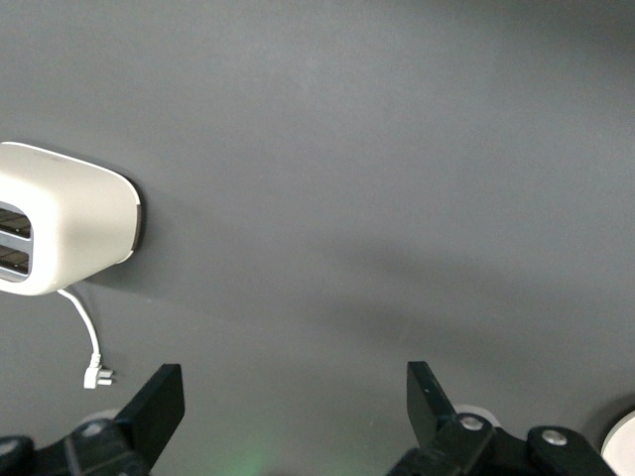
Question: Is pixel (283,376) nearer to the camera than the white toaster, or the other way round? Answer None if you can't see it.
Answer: the white toaster

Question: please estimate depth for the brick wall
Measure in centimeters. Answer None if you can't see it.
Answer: None

